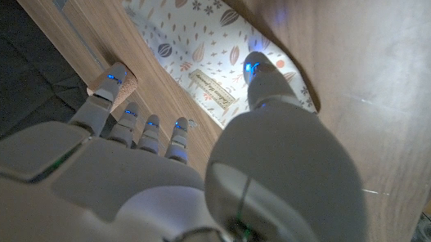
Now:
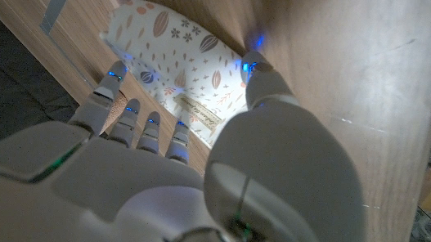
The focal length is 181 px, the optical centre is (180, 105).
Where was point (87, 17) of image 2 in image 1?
out of view
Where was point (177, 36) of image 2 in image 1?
[198, 8]
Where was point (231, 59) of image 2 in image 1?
[250, 34]
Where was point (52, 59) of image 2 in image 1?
[64, 37]
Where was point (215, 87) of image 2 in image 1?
[232, 63]
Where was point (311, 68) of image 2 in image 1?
[335, 44]
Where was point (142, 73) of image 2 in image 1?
[161, 46]
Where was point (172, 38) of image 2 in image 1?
[194, 10]
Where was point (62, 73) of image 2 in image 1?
[73, 52]
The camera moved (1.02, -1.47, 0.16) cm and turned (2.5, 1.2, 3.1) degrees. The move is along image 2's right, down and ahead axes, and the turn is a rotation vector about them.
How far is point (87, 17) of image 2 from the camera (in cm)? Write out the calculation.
In image 1: out of view, so can't triangulate
Estimated depth: about 24.4 cm
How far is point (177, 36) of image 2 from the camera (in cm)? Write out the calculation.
In image 1: (198, 8)
Lens distortion: small, but non-square pixels can throw off triangulation
Estimated depth: about 13.7 cm
